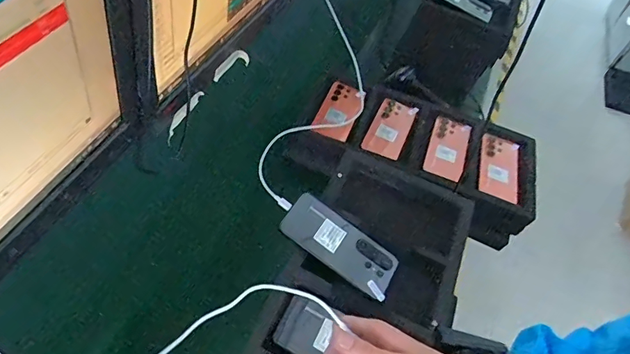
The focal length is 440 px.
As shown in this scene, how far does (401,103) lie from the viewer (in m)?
0.953

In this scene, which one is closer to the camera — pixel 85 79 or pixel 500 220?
pixel 85 79

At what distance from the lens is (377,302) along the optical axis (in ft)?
1.939

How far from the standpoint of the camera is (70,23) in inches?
9.32

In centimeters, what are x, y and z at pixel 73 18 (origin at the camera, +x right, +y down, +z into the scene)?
(-13.6, -8.9, 23.7)

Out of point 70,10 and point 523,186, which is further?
point 523,186

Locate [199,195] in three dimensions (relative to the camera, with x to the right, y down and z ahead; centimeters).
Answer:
(-16.1, 2.6, 59.6)

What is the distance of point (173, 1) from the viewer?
0.320 meters

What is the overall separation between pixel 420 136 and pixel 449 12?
14.37 inches

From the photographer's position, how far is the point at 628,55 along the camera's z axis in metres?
1.811

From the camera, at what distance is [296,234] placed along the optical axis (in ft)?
2.002

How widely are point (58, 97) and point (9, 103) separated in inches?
1.41

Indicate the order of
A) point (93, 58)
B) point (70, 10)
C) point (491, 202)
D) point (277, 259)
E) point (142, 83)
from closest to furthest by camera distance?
point (70, 10), point (93, 58), point (142, 83), point (277, 259), point (491, 202)

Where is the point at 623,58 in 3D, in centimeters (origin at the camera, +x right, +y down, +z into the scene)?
(125.2, -48.2, 185.6)

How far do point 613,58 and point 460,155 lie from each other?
1.370 m

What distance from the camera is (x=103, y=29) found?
26.8cm

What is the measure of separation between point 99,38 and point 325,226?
16.56 inches

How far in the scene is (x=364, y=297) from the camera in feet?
1.938

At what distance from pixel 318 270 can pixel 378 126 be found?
0.425 meters

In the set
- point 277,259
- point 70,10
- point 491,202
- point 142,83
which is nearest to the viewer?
point 70,10

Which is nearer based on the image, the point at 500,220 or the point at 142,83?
the point at 142,83

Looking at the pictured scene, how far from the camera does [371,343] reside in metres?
0.433
